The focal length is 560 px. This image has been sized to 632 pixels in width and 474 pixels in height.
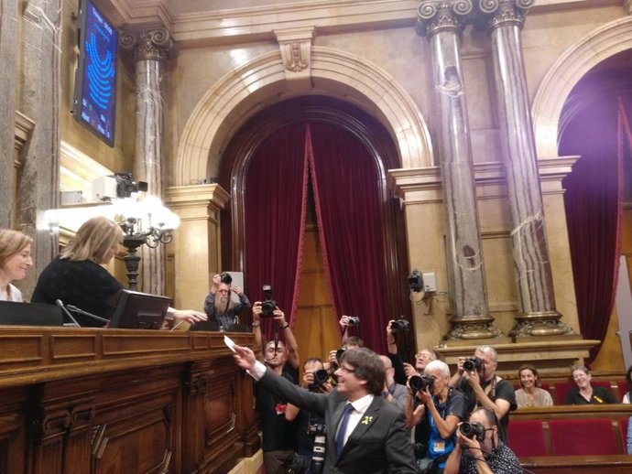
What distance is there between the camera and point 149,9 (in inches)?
278

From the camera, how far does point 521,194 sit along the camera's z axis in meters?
6.30

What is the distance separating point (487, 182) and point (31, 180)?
16.0 feet

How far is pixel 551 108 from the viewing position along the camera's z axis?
22.6 feet

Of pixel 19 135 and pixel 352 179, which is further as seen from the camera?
pixel 352 179

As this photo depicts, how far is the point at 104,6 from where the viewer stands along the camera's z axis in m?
6.66

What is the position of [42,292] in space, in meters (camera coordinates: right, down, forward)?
(-1.18, 0.24, 2.44)

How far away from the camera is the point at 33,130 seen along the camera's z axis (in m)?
4.56

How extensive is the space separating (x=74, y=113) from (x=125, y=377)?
411cm

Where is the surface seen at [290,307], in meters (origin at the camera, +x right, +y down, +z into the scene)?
(-0.34, 0.95, 7.56)

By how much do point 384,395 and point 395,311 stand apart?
13.9ft

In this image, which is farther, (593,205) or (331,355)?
(593,205)

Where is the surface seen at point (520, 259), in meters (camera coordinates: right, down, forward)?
(2.26, 0.25, 6.22)

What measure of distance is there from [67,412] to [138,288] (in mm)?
4830

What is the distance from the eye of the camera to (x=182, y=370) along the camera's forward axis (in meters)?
2.81

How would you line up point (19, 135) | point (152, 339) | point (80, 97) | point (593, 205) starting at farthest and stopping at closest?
point (593, 205), point (80, 97), point (19, 135), point (152, 339)

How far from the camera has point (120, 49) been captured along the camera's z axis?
718 cm

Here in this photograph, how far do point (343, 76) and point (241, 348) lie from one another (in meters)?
5.52

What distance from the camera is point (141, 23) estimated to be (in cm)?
707

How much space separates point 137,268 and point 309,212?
3202 mm

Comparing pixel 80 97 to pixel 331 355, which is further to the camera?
pixel 80 97

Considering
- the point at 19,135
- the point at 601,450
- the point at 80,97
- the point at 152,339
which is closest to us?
the point at 152,339

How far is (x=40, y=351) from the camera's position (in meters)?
1.56
